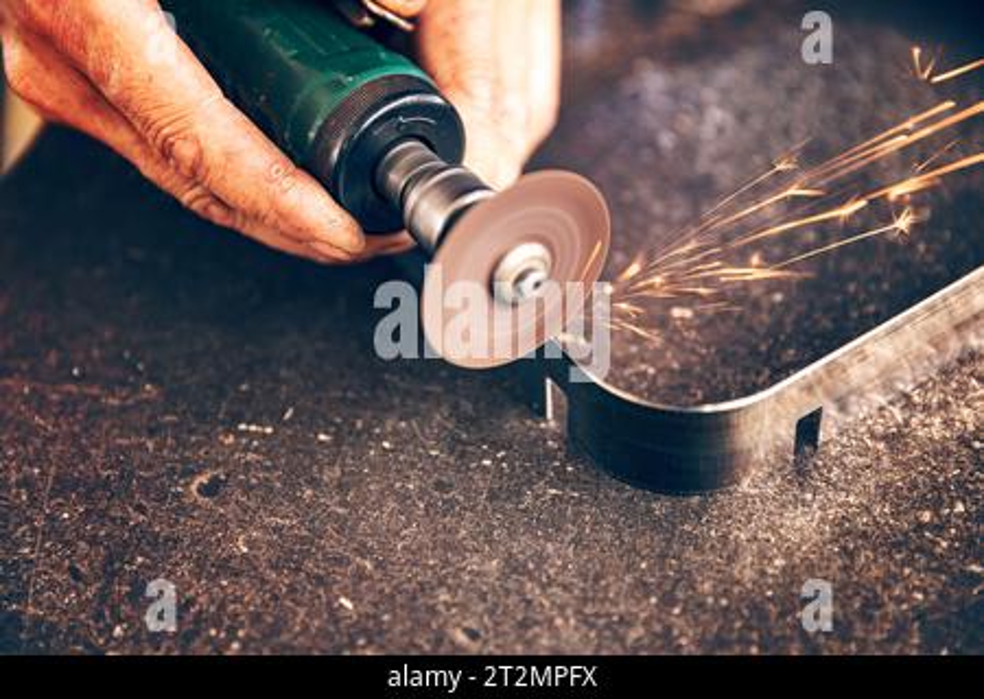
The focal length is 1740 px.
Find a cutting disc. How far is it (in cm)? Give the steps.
Pixel: (488, 245)
Edge pixels: (438, 352), (591, 184)
Span in pixels = sqrt((591 - 438)**2 + (352 - 184)**2) = 227 px
Actual span ~ 5.8 cm
Distance from the camera = focal length * actual span / span in pixels = 1740 * 5.8 / 227 = 44.5 cm
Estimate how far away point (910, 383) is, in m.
0.496
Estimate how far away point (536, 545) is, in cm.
46.6
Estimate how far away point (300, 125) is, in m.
0.469
